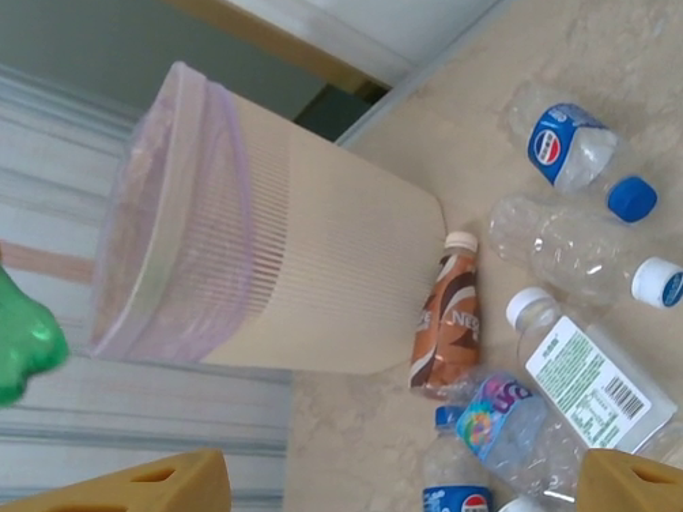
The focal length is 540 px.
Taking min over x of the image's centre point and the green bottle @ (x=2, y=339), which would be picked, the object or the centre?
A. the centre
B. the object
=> B.
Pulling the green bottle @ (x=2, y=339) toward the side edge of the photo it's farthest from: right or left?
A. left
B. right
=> B.
